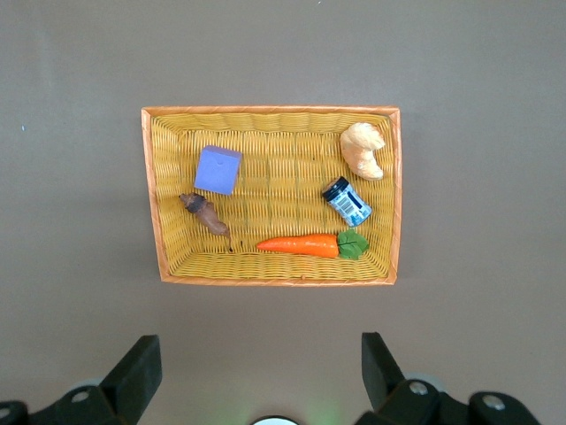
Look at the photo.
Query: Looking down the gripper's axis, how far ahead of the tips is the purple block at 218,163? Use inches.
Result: 15 inches
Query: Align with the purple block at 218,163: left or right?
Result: Left
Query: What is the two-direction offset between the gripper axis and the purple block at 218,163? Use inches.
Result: 3 inches left, 4 inches up
